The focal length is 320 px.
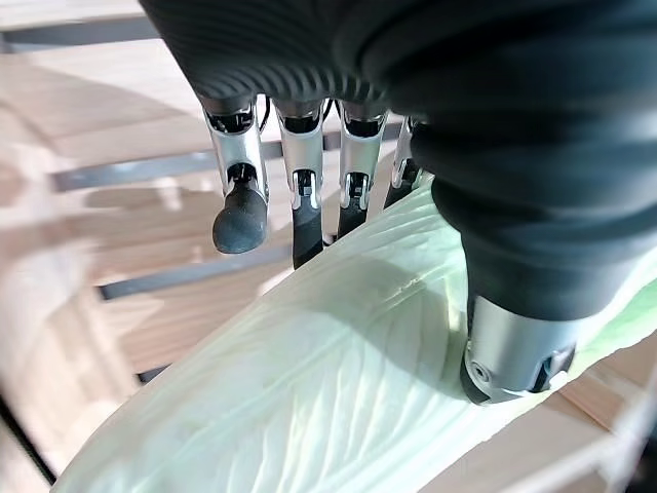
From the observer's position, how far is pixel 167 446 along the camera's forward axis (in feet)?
0.385

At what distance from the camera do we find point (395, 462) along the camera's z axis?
10.6 centimetres

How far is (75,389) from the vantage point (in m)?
0.224

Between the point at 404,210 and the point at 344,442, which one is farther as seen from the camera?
the point at 404,210

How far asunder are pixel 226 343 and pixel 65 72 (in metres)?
0.185

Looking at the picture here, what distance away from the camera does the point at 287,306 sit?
0.129 meters

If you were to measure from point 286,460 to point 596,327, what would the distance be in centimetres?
11.4

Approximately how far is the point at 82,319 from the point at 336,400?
22.9 cm

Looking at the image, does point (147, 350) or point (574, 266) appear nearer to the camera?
point (574, 266)

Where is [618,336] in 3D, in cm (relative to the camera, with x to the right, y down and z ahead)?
(10.0, 2.5, 11.4)

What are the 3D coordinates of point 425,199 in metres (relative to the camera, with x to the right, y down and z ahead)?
(0.038, -0.028, 0.136)

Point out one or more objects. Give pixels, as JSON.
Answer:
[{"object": "cabbage", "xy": [308, 391]}]

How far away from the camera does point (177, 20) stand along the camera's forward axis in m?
0.060

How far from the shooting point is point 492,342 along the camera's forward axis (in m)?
0.080

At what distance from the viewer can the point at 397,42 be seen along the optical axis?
0.051 metres

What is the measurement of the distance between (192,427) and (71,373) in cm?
17.1

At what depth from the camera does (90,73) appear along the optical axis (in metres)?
0.185

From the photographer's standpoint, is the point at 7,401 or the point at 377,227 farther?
the point at 7,401
